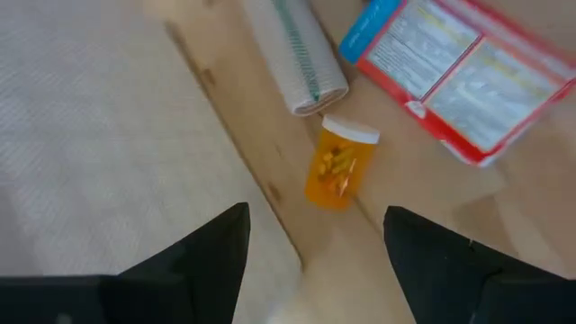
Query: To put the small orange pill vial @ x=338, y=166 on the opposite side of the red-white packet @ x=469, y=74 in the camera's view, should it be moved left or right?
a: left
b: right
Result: b
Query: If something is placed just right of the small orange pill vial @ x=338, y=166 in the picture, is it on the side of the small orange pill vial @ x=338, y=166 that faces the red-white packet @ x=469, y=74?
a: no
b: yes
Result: b
